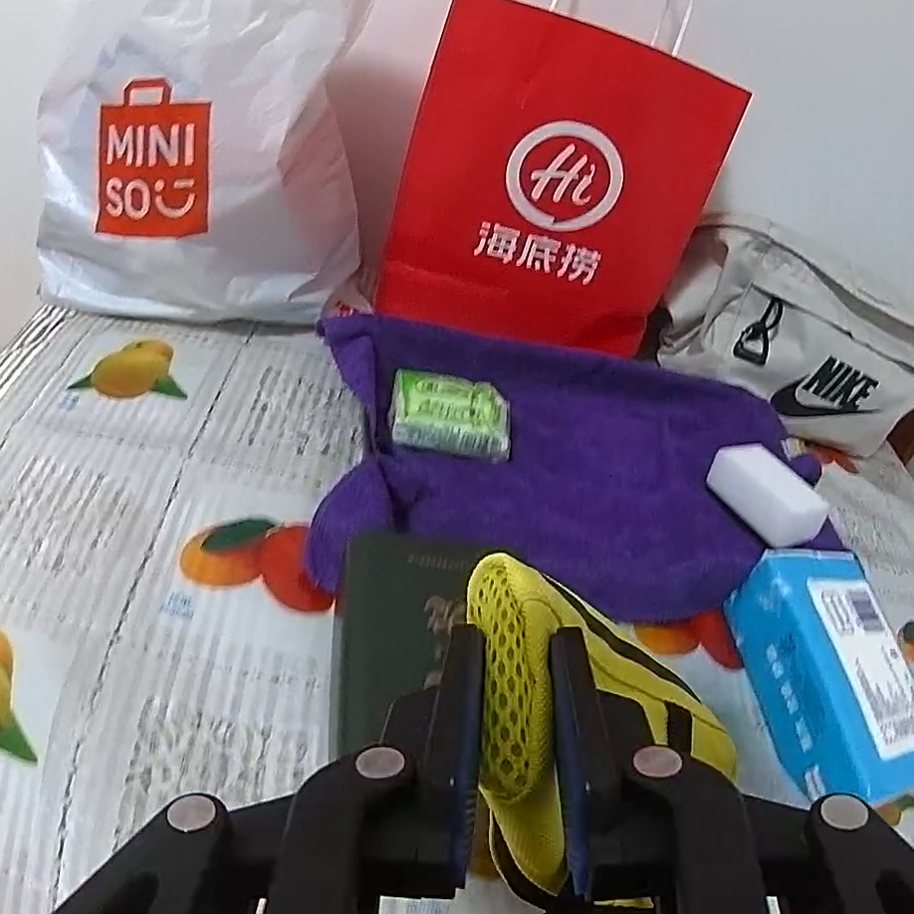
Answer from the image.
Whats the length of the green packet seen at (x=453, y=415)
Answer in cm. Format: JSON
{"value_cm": 7.4}

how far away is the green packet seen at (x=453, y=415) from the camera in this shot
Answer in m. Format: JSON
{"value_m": 0.370}

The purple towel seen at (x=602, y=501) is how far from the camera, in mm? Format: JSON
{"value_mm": 397}

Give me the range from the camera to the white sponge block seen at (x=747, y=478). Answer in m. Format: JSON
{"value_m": 0.408}

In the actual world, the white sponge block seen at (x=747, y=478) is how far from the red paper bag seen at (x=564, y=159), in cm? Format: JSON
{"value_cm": 26.2}

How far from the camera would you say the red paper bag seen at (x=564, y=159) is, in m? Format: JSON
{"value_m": 0.392}

